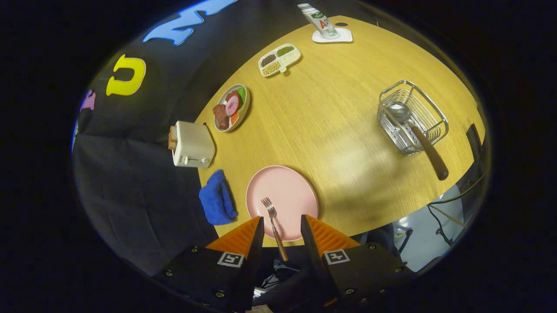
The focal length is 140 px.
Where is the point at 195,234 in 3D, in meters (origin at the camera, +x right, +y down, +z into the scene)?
(-0.491, 0.471, 0.603)

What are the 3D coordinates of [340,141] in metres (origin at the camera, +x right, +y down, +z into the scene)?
(0.119, -0.048, 0.268)

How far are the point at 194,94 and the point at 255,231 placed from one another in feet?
2.529

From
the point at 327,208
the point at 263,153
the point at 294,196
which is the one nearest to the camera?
the point at 327,208

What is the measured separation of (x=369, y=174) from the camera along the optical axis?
0.232 meters

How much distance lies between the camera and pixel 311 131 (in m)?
0.305

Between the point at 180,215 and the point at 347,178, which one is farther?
the point at 180,215

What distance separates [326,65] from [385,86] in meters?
0.170

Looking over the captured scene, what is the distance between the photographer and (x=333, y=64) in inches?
10.60

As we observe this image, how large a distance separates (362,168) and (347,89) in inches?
7.95

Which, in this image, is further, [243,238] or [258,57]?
[258,57]

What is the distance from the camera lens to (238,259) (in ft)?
0.203

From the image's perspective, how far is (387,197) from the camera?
20.7 centimetres

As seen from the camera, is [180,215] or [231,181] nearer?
[231,181]

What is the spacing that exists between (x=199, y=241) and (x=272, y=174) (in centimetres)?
70.1

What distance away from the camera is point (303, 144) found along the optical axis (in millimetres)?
314

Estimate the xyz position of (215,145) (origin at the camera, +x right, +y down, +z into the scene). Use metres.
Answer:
(-0.265, -0.077, 0.523)

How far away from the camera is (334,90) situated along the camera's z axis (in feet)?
0.899

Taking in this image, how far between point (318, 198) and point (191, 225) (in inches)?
29.84

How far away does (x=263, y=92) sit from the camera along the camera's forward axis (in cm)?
39.7

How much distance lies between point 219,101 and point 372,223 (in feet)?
2.215

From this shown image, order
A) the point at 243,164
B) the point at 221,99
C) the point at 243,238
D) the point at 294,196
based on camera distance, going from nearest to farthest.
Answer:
1. the point at 243,238
2. the point at 294,196
3. the point at 243,164
4. the point at 221,99

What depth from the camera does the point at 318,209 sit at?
261 mm
